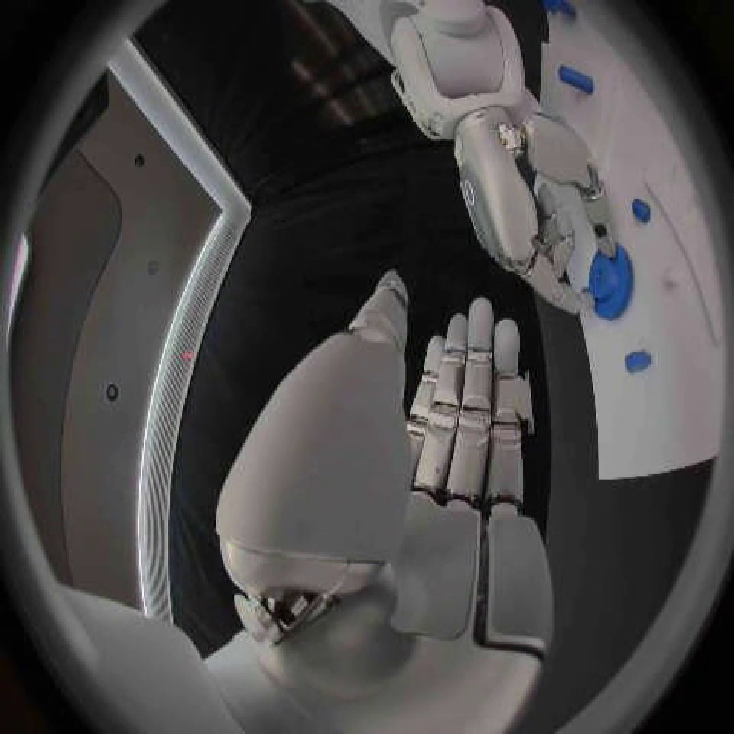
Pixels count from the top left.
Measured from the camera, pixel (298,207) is 1175 mm away.
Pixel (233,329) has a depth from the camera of 1054 mm.
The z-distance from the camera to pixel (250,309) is 1043 mm.
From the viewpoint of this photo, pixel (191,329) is 1118 mm away.
